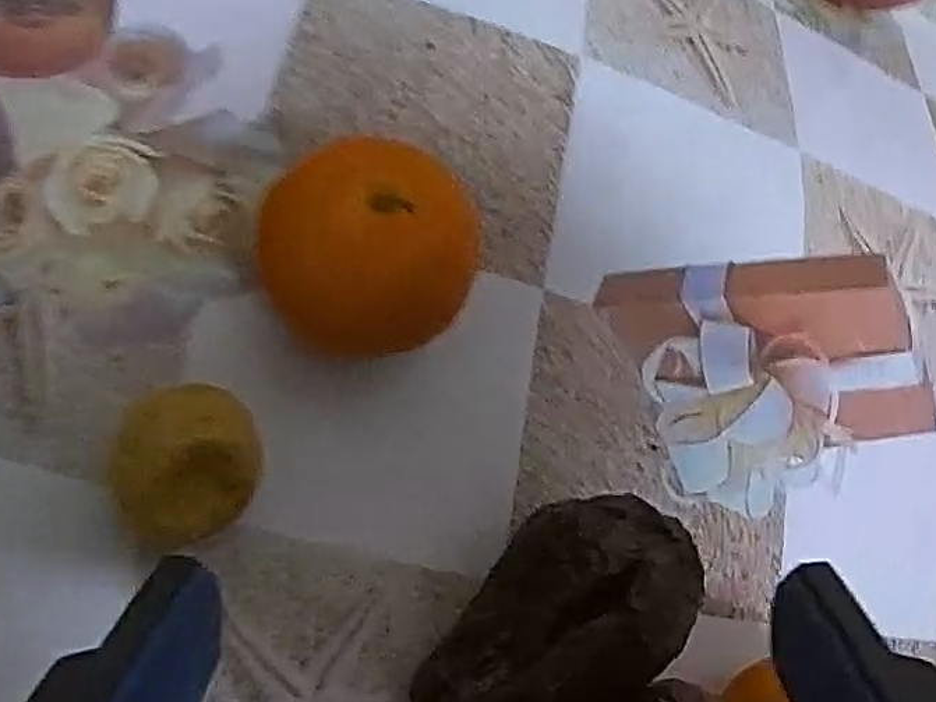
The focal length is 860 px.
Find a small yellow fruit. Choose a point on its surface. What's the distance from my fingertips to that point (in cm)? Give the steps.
Where the fingertips would meet: pixel (488, 558), depth ≈ 13.1 cm
Small yellow fruit: pixel (183, 480), depth ≈ 12.5 cm
Forward = object depth - fingertip depth = 12.5 - 13.1 = -0.6 cm
Right of the fingertips ≈ -4.7 cm
Down from the fingertips ≈ -1.2 cm
Total distance = sqrt(forward^2 + right^2 + down^2) = sqrt((-0.6)^2 + (-4.7)^2 + (-1.2)^2) = 4.9 cm
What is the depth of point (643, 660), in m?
0.126
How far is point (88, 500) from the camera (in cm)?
13.4
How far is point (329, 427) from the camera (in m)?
0.155
